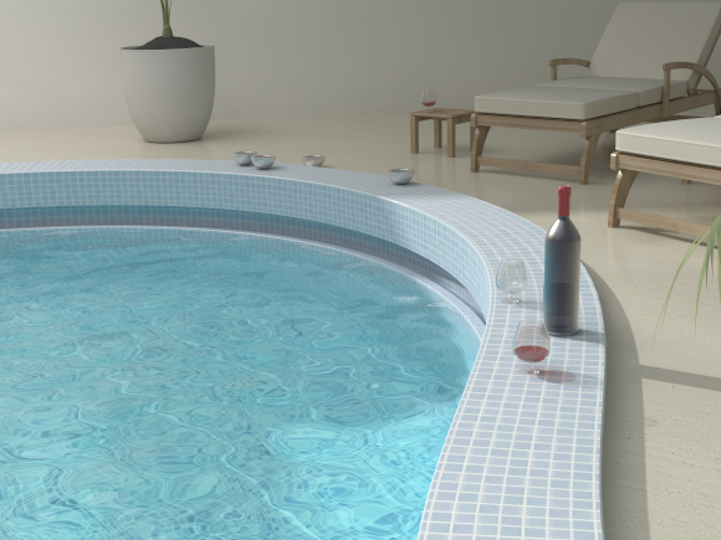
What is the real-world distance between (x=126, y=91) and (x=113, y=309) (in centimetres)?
321

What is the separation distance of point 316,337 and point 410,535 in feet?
5.31

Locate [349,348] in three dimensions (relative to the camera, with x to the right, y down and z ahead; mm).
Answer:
(-40, 298, 4180)

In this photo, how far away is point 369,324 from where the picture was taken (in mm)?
4455

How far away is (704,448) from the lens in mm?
2641

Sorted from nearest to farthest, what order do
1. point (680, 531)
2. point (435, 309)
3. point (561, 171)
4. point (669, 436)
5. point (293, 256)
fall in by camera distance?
point (680, 531)
point (669, 436)
point (435, 309)
point (293, 256)
point (561, 171)

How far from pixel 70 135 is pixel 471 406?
6.07 meters

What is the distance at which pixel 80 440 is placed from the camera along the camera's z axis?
3412mm

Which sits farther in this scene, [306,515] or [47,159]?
[47,159]

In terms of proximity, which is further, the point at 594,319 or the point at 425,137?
the point at 425,137

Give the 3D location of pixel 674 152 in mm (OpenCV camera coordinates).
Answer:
(1277, -480, 4509)

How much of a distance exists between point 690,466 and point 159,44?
5.74 m

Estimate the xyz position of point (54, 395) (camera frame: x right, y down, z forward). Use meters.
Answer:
(-1.06, 0.43, 3.78)

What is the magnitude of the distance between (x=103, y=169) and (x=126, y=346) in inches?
86.4

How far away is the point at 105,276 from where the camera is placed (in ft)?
17.3

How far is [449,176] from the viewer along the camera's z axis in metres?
6.14

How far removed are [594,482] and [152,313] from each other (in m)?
2.75

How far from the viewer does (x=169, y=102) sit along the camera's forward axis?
7.45m

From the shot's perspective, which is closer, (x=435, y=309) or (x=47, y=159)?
(x=435, y=309)

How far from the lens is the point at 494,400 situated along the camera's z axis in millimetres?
2756

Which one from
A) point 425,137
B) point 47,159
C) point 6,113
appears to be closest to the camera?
point 47,159

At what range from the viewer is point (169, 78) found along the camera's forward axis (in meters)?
7.40

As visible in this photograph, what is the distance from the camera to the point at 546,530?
83.2 inches
